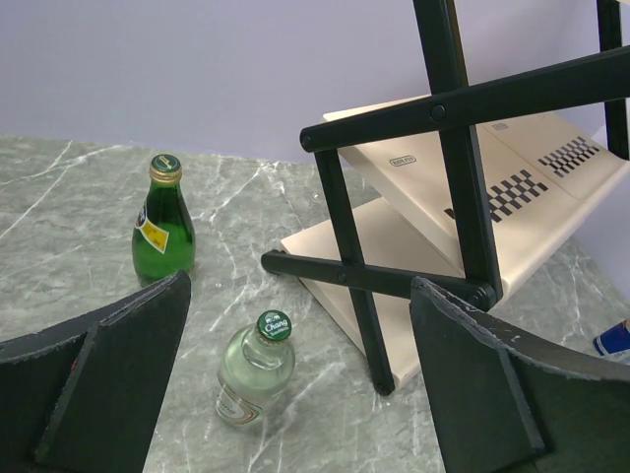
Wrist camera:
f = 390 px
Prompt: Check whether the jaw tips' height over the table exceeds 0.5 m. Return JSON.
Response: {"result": false}

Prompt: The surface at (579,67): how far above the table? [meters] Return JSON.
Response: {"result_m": 0.384}

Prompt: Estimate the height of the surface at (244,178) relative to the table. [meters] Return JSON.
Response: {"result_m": 0.000}

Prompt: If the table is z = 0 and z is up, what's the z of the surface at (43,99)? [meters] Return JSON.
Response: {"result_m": 0.059}

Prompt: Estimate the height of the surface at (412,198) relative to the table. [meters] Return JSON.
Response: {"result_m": 0.230}

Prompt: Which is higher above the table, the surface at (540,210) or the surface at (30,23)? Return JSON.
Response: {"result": "surface at (540,210)"}

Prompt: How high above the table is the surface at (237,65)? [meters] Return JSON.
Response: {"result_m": 0.158}

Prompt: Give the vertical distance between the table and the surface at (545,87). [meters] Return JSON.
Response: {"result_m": 0.368}

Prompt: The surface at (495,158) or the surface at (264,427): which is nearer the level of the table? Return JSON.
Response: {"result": "surface at (264,427)"}

